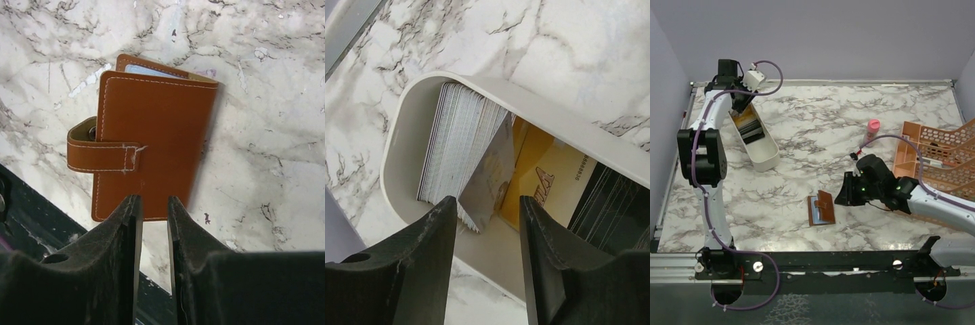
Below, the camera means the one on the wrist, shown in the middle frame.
Input: If I'm looking through this camera, how far away is the credit cards near [454, 135]?
(A) 5 inches
(B) 7 inches
(C) 3 inches
Output: B
Input: For the log: distance between the credit cards near [454, 135] and the yellow-gold card near [545, 183]?
Output: 3 inches
Input: How far off is the yellow-gold card near [545, 183] from whoever took this picture?
(A) 8 inches
(B) 13 inches
Output: A
Input: From the camera's point of view, is the white oblong tray near [620, 159] more than 2.7 inches away?
(A) No
(B) Yes
Output: B
Input: distance camera the spot at [571, 92]
(A) 14 inches
(B) 8 inches
(C) 25 inches
(D) 5 inches
Output: B
